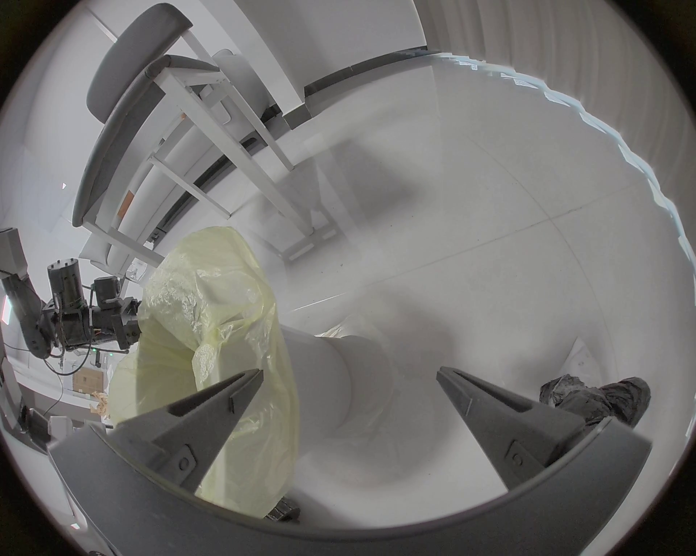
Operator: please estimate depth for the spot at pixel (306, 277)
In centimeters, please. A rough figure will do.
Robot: 39 cm
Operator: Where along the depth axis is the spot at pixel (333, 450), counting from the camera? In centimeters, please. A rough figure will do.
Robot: 24 cm
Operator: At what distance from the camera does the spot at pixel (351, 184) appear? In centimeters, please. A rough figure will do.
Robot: 46 cm
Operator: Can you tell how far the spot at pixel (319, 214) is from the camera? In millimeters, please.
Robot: 457 mm
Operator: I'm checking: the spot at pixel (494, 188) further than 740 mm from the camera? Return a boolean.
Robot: false
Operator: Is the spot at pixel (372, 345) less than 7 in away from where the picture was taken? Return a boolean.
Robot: false
